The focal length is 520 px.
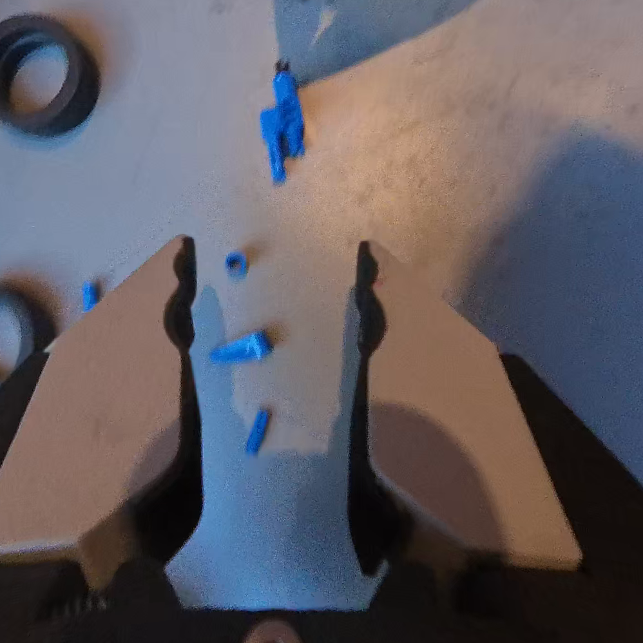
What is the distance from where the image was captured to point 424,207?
18.4 cm

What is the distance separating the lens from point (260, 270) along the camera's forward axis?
7.34 inches

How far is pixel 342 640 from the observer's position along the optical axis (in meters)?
0.05

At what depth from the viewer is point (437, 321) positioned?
102mm

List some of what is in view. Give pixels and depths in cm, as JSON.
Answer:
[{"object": "short pin", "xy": [258, 431], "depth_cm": 18.3}, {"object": "small bush", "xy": [236, 263], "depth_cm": 18.5}, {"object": "longer pin", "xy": [241, 346], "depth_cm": 18.1}]

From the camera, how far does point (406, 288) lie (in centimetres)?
11.1

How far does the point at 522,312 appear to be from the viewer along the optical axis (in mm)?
185

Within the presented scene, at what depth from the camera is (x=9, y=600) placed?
0.06 meters
